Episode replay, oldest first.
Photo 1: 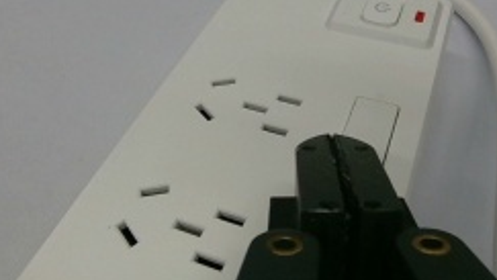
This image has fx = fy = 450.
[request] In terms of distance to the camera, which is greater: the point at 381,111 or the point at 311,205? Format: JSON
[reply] {"result": "point at 381,111"}
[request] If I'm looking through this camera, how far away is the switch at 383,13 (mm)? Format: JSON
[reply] {"result_mm": 158}
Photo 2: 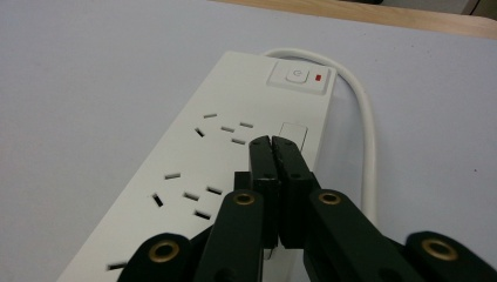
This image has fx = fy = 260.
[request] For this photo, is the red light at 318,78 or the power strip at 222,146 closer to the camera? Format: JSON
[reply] {"result": "power strip"}
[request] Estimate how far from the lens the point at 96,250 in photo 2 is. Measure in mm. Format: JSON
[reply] {"result_mm": 105}
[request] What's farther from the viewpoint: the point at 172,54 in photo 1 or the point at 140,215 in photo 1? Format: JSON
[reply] {"result": "point at 172,54 in photo 1"}
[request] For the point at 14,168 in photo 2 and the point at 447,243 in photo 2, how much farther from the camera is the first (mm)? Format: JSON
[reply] {"result_mm": 109}
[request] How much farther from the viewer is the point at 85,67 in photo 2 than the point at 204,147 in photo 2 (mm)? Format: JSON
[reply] {"result_mm": 97}
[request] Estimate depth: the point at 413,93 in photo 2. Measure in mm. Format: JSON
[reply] {"result_mm": 193}
